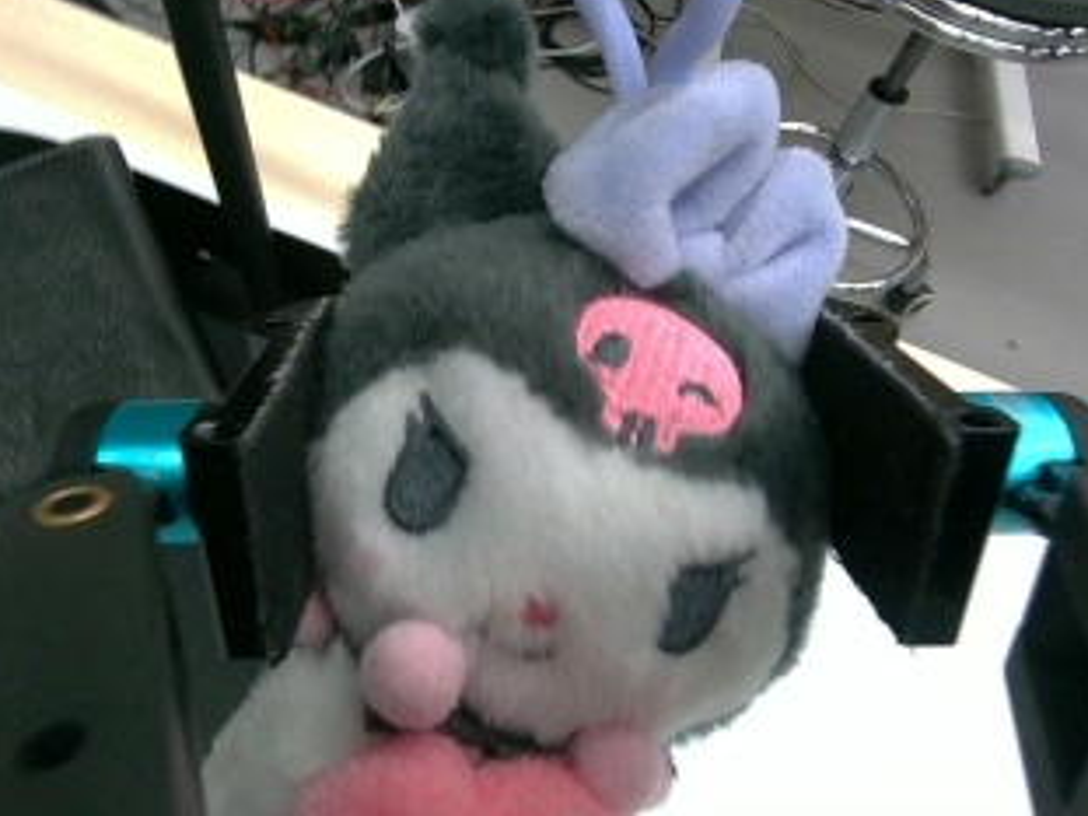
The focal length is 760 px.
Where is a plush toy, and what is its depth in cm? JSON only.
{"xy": [550, 485], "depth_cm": 8.0}
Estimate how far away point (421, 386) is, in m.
0.086
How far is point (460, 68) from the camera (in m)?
0.104
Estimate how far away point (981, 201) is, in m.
1.294
